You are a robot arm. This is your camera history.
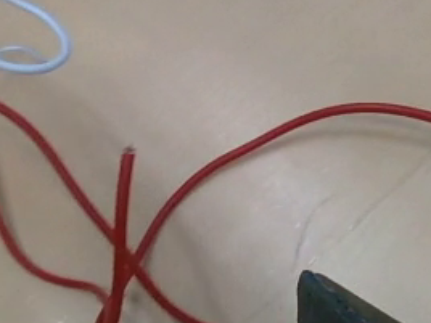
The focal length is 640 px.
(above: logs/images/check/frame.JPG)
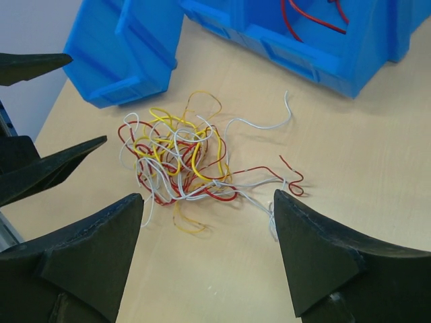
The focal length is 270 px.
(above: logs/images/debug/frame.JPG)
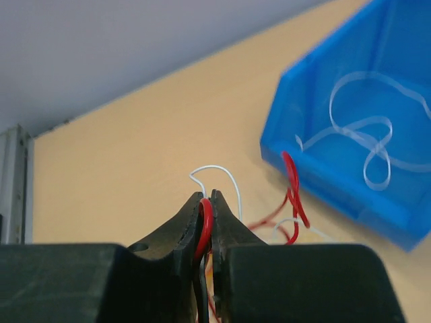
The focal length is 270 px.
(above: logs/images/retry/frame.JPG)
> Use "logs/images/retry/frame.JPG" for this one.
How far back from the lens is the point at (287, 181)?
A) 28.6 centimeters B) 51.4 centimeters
A)
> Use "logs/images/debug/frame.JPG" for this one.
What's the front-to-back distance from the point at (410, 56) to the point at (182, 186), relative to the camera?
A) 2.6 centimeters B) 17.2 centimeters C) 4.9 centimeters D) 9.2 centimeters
D)
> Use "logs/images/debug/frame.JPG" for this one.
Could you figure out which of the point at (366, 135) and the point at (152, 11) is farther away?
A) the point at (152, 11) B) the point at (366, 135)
A)
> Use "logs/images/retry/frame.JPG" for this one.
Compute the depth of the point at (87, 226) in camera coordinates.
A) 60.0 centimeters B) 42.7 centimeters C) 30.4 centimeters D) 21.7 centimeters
C)
